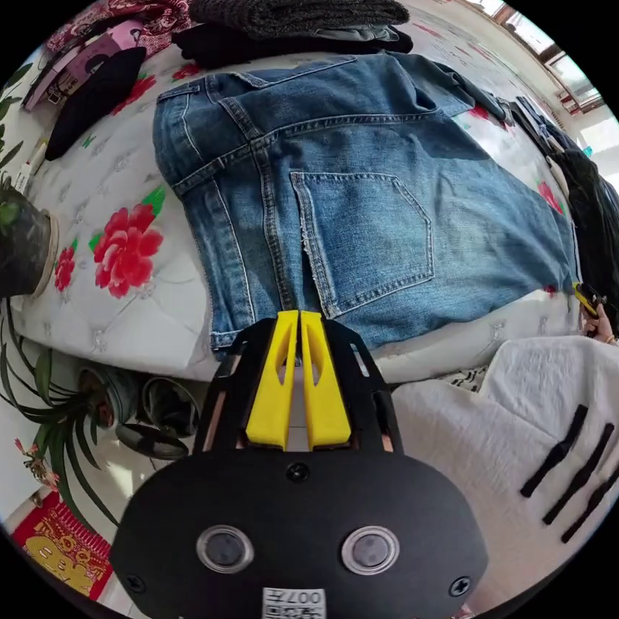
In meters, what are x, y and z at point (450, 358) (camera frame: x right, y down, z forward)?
(0.185, 0.063, 0.228)

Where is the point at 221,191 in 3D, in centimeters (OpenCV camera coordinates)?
(-9.5, -12.9, 18.9)

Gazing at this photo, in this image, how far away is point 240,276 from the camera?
19.4 cm

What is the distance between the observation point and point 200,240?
192mm

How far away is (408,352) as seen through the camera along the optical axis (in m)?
0.219

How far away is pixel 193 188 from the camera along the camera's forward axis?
7.43 inches

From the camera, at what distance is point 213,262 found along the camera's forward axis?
193mm

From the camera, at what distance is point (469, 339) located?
0.741 ft

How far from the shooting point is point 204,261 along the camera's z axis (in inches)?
7.66

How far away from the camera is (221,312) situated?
7.71 inches

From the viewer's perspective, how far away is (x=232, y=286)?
19.4 cm

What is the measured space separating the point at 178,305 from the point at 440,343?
31.4cm

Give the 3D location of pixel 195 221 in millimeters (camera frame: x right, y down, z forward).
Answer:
(-124, -97, 192)
